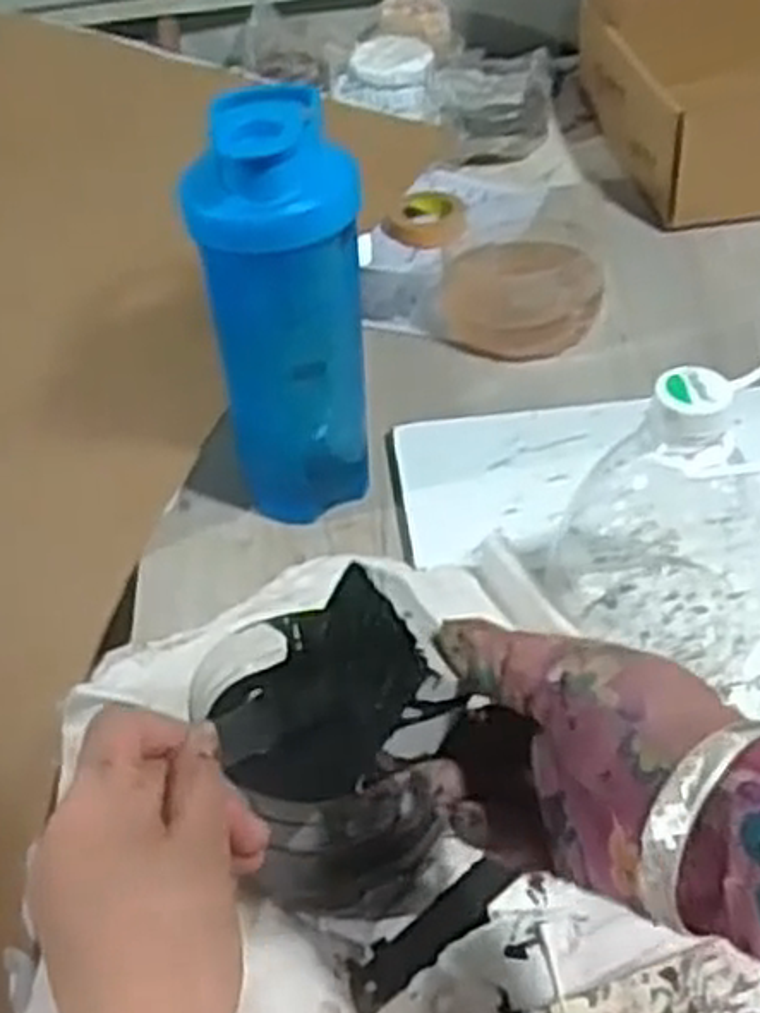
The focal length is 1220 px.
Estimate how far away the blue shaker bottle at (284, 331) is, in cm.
64.7
